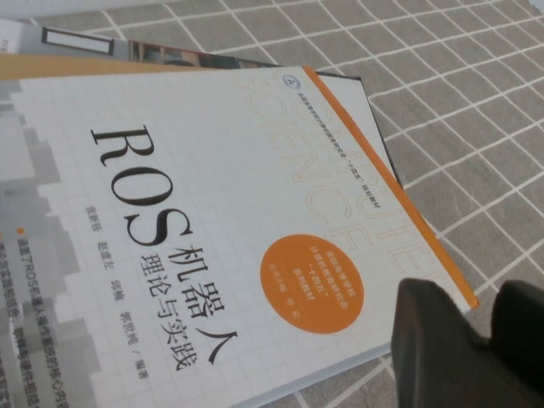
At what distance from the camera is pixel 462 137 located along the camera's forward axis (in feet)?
1.280

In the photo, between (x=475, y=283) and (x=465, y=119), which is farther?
(x=465, y=119)

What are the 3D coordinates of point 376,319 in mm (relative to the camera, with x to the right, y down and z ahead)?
(50, 49, 235)

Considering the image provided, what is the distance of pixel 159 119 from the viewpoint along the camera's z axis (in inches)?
10.76

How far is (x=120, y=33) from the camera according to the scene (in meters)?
0.354

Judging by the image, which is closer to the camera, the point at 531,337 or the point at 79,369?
the point at 531,337

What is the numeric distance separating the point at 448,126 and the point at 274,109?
160mm

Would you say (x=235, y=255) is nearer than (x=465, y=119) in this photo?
Yes

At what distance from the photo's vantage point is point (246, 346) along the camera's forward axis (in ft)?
0.685

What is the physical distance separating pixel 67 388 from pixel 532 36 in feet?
1.840

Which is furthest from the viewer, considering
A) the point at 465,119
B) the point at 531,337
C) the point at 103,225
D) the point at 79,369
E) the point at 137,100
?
the point at 465,119

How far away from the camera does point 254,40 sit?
39.5cm

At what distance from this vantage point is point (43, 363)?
18.5cm

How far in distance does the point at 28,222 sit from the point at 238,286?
91 millimetres

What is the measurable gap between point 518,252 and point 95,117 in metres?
0.263

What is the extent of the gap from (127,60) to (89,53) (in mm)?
23

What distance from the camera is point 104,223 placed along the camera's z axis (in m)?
0.224

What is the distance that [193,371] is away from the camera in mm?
197

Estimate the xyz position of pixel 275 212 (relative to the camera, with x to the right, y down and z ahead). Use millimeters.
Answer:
(5, 1, 254)

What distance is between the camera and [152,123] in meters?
0.270

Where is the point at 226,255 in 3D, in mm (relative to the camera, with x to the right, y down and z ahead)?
(-18, 20, 231)

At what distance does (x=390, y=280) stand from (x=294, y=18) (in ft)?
0.882

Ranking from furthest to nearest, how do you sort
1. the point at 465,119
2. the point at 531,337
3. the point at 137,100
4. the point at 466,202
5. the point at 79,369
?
the point at 465,119
the point at 466,202
the point at 137,100
the point at 79,369
the point at 531,337
